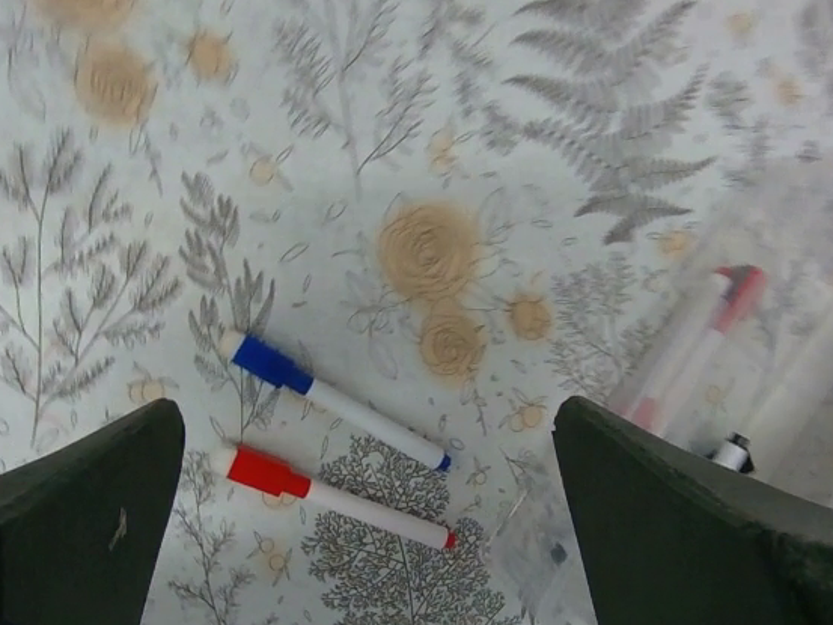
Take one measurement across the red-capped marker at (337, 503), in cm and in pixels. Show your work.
Real size ~ 11.0 cm
Edge pixels: (212, 452), (448, 548)
Apparent size = sqrt((448 - 212)**2 + (548 - 452)**2) = 255 px
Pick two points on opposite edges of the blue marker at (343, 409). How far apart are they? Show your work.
Real size ~ 11.1 cm
Edge pixels: (223, 338), (446, 469)
Apparent size = sqrt((446 - 223)**2 + (469 - 338)**2) = 259 px
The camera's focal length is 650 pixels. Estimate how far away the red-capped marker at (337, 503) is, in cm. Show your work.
Distance from the camera = focal length * real size / apparent size = 650 * 11.0 / 255 = 28.0 cm
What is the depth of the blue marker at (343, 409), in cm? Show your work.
Distance from the camera = focal length * real size / apparent size = 650 * 11.1 / 259 = 27.9 cm
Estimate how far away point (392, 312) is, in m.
0.281
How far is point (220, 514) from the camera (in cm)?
27.2
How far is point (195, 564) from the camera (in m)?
0.272
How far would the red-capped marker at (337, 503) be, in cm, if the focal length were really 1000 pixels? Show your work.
Distance from the camera = focal length * real size / apparent size = 1000 * 11.0 / 255 = 43.1 cm
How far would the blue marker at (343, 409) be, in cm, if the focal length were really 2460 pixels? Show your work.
Distance from the camera = focal length * real size / apparent size = 2460 * 11.1 / 259 = 105.4 cm
